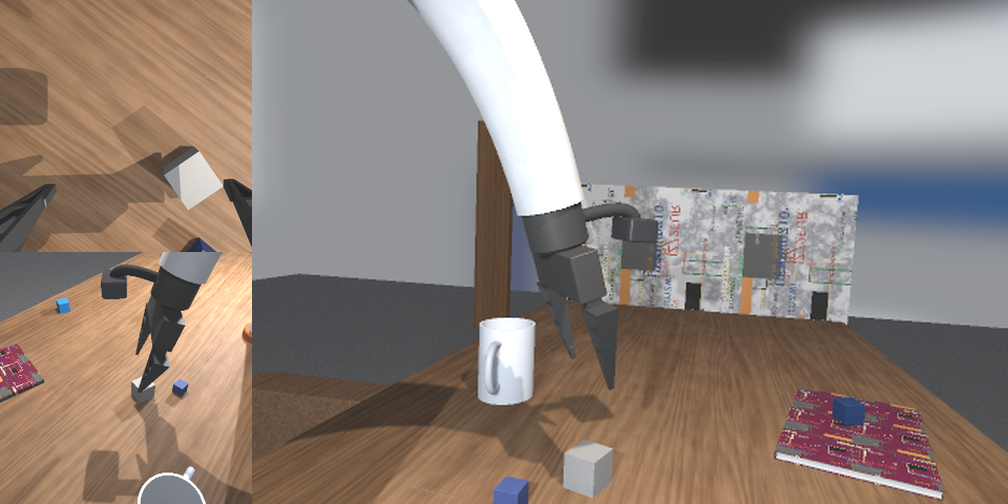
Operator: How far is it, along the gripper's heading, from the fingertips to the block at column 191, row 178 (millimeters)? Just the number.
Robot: 58
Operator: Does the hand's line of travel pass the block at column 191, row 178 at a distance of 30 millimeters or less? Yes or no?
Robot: No
